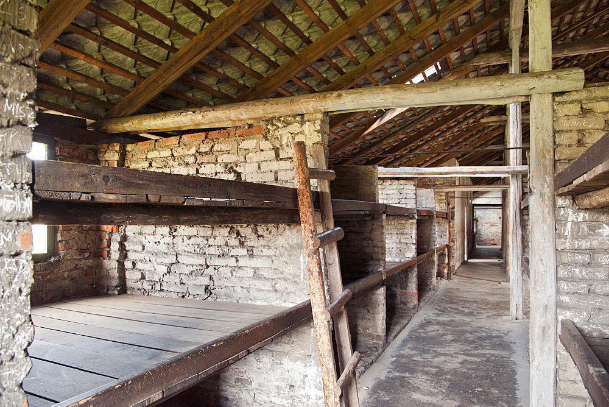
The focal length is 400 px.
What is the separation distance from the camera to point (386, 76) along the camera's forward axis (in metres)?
5.39

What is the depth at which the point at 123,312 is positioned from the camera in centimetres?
334

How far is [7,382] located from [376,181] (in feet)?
14.3

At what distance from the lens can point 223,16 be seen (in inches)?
119

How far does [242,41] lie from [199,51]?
40cm

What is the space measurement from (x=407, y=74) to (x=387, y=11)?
1.50 m

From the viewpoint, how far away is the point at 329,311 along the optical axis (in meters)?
2.57

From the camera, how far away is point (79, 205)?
6.17 ft

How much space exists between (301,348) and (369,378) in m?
1.72

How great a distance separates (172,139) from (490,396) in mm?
4396

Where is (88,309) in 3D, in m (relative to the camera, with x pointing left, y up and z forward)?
(1.90, -0.93, 3.50)

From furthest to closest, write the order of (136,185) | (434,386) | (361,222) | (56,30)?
(361,222) → (434,386) → (56,30) → (136,185)

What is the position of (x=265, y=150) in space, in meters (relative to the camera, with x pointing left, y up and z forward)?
(0.38, 0.51, 3.82)

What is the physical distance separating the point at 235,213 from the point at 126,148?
220cm

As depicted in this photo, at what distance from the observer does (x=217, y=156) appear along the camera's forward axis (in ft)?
13.2

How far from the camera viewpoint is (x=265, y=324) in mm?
2674

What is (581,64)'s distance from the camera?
9406mm

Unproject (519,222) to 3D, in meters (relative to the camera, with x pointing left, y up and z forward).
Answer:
(-3.89, -0.34, 7.21)

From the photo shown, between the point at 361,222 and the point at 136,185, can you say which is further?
the point at 361,222

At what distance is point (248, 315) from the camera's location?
10.8 ft

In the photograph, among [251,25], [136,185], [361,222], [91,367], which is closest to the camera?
[136,185]

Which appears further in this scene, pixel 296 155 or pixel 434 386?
pixel 434 386
